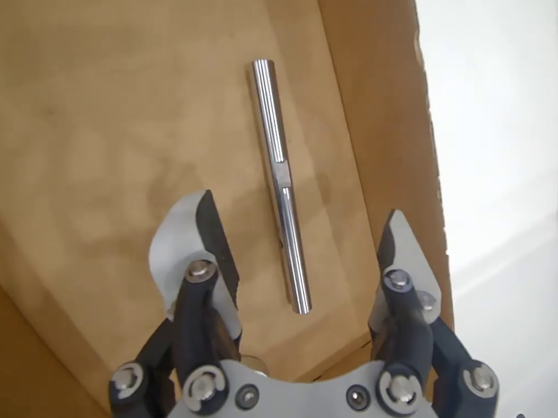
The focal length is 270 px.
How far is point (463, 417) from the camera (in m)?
0.060
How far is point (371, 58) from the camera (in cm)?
13.6
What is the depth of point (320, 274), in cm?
19.2
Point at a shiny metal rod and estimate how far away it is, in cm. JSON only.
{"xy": [265, 94], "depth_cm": 14.3}
